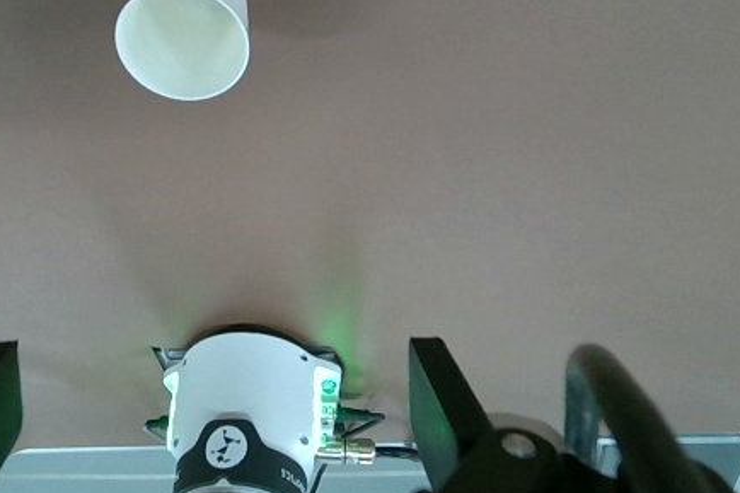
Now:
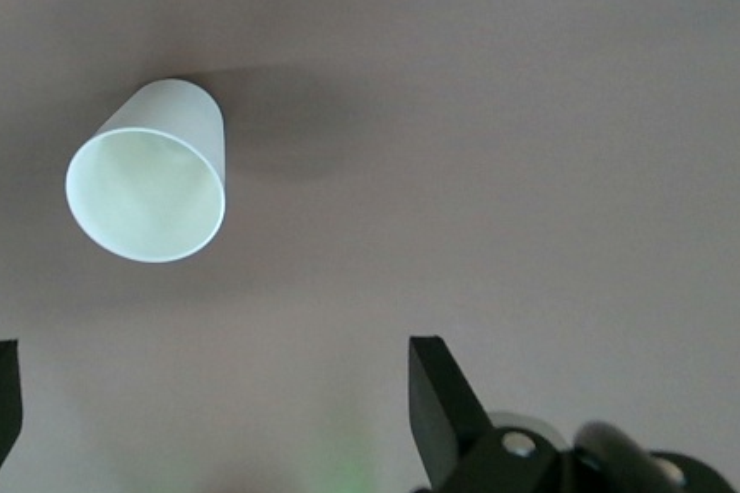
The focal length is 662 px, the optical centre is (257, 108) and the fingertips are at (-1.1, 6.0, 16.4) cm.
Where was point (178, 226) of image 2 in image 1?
[206, 71]
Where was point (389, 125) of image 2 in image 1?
out of view
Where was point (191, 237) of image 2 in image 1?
[217, 81]
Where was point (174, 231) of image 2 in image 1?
[203, 75]
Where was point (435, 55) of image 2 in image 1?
out of view
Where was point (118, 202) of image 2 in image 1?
[156, 50]
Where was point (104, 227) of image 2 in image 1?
[145, 71]
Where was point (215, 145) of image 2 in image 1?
[239, 4]
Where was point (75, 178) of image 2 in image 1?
[123, 27]
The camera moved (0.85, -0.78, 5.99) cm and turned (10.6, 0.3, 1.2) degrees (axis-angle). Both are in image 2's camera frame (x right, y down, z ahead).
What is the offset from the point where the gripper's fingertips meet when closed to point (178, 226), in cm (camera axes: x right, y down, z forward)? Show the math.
Same point in image 1: (206, 71)
Lens distortion: small
Corrected for the turn = (206, 71) rotated by (-10.6, -0.3, -1.2) degrees = (203, 195)
Disparity in y = 195 - 226 = -31 px
Pixels from centre = 195 - 108 = 87 px
Depth = (focal length · move down - pixels from centre · move ahead) / disparity = (662 · (-0.78) - 87 · 5.99) / (-31) = (-516.36 - 521.13) / (-31) = -1037.49 / (-31) = 33.5 cm
Right of the camera = (x - centre x) · depth / focal length = (178 - 257) · 33.5 / 662 = -4.0 cm
Down from the camera = (y - centre y) · depth / focal length = (226 - 108) · 33.5 / 662 = 6.0 cm
Offset = (right, down, depth) - fingertips = (-4.0, 6.0, 33.5) - (-1.1, 6.0, 16.4) = (-2.9, 0.0, 17.1) cm
Between the fingers? no
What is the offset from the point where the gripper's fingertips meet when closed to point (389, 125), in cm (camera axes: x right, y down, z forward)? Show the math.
Same point in image 1: out of view, so can't triangulate
Depth ≈ 37.5 cm
Right of the camera = (x - centre x) · depth / focal length = (389 - 257) · 37.5 / 662 = 7.5 cm
Down from the camera = (y - centre y) · depth / focal length = (125 - 108) · 37.5 / 662 = 1.0 cm
Offset = (right, down, depth) - fingertips = (7.5, 1.0, 37.5) - (-1.1, 6.0, 16.4) = (8.6, -5.0, 21.1) cm
Between the fingers? no
